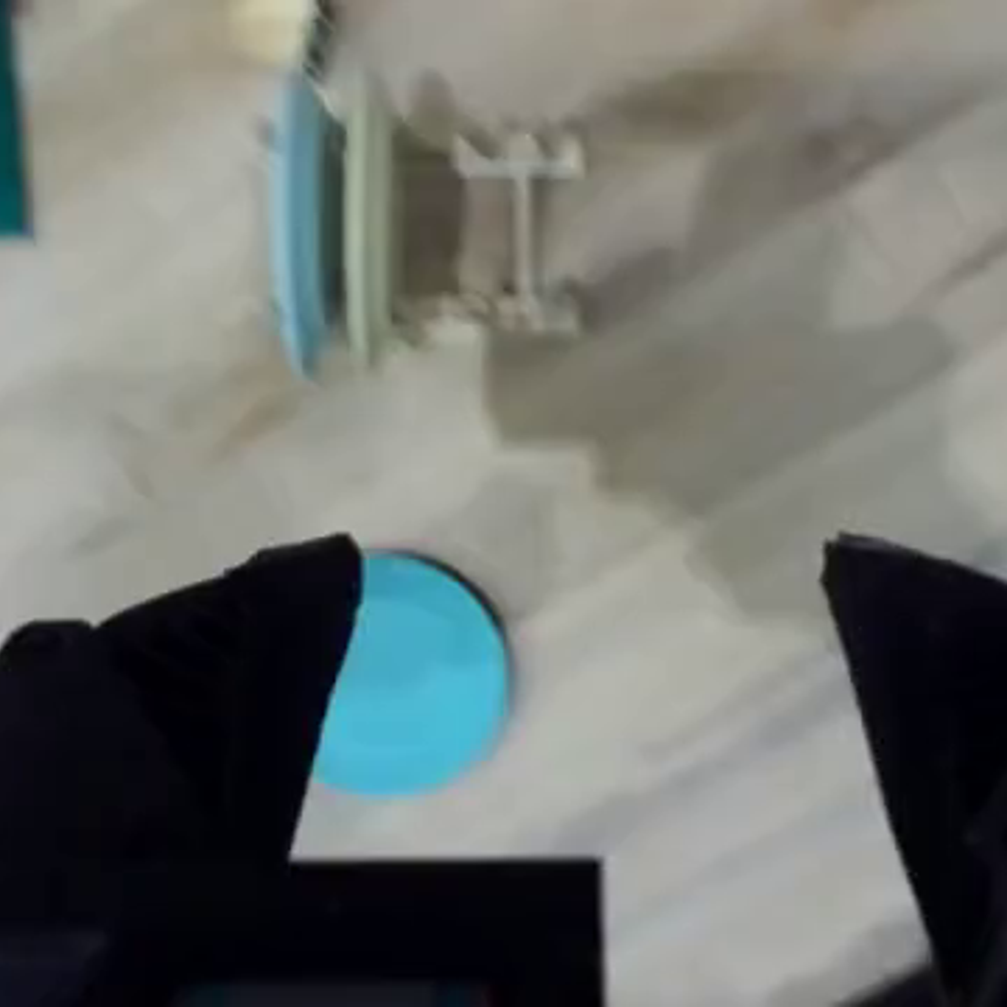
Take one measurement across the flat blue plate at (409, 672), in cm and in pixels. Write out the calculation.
Physical size ≈ 11.1 cm
Opposite edges: (398, 795), (450, 569)
Size in pixels = √((450 − 398)² + (795 − 569)²) = 232 px
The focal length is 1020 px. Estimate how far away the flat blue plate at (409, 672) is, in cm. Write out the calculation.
Depth = focal length × physical size ÷ size in pixels = 1020 × 11.1 ÷ 232 = 48.8 cm
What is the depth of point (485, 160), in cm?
42.1
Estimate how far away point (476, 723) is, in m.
0.465
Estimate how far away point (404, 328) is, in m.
0.435
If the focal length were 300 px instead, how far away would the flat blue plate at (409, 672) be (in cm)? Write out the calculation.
Depth = focal length × physical size ÷ size in pixels = 300 × 11.1 ÷ 232 = 14.4 cm
